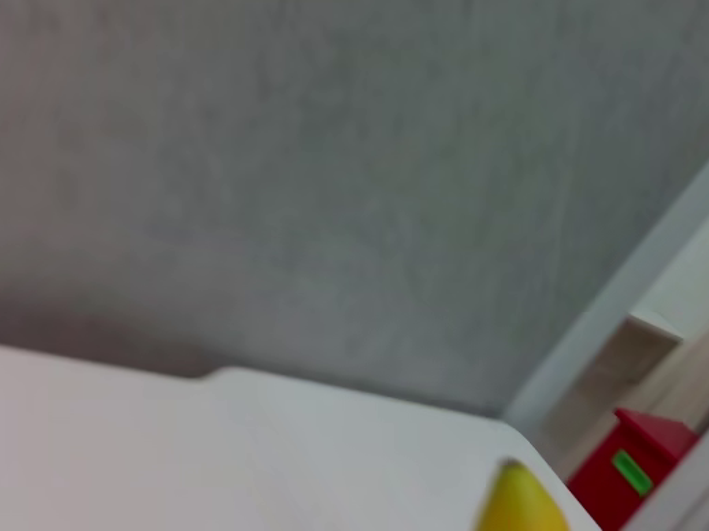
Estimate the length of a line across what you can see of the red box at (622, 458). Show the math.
True span ≈ 9.9 cm
Opposite edges: (603, 442), (655, 486)
Span in the image = √((655 − 603)² + (486 − 442)²) = 68 px
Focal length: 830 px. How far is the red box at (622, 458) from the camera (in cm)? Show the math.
Depth = focal length × true span ÷ span in the image = 830 × 9.9 ÷ 68 = 120.8 cm
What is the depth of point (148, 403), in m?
0.485
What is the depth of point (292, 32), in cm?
47.0
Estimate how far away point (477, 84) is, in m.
0.556
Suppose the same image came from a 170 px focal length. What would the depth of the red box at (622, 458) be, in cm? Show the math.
Depth = focal length × true span ÷ span in the image = 170 × 9.9 ÷ 68 = 24.8 cm
